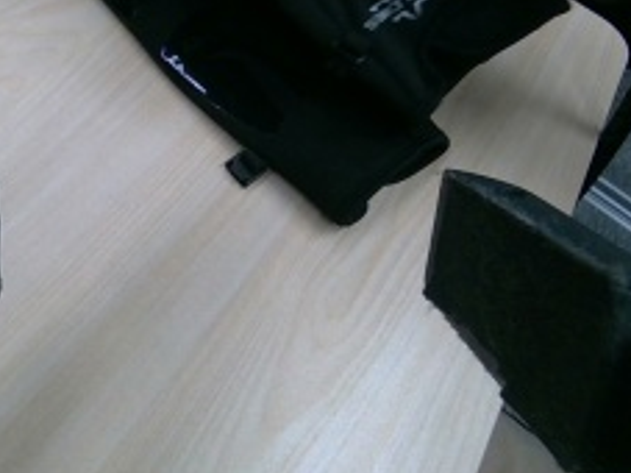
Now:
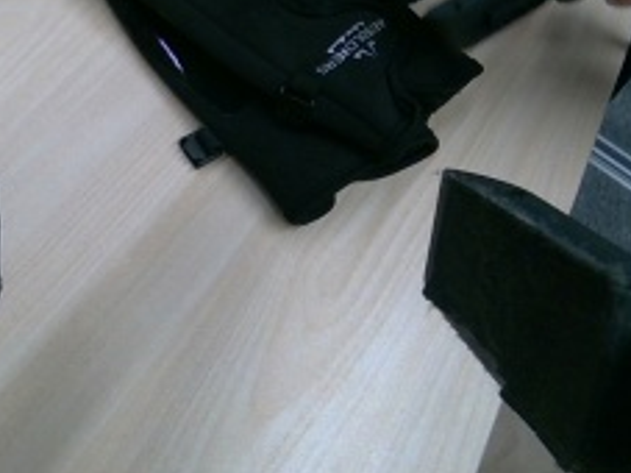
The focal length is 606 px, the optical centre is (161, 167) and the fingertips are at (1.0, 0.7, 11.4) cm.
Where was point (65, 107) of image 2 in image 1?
[95, 134]
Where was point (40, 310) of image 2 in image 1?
[68, 323]
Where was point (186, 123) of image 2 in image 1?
[227, 148]
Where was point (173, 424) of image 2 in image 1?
[191, 431]
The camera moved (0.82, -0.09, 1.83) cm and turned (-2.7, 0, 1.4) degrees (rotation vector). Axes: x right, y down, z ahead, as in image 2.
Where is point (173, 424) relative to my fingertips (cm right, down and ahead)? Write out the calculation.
Same point in image 1: (191, 431)
Lens distortion: small
Corrected for the turn = (191, 431) rotated by (2.7, 0, -1.4) degrees = (196, 397)
Shift in y = 397 - 424 = -27 px
Pixels from centre = 397 - 167 = 230 px
Depth = (focal length · move down - pixels from centre · move ahead) / shift = (606 · (-0.09) - 230 · 1.83) / (-27) = (-54.54 - 420.9) / (-27) = -475.44 / (-27) = 17.6 cm
Right of the camera = (x - centre x) · depth / focal length = (173 - 161) · 17.6 / 606 = 0.3 cm
Down from the camera = (y - centre y) · depth / focal length = (424 - 167) · 17.6 / 606 = 7.5 cm
Offset = (right, down, depth) - fingertips = (0.3, 7.5, 17.6) - (1.0, 0.7, 11.4) = (-0.7, 6.8, 6.2) cm
Between the fingers? no
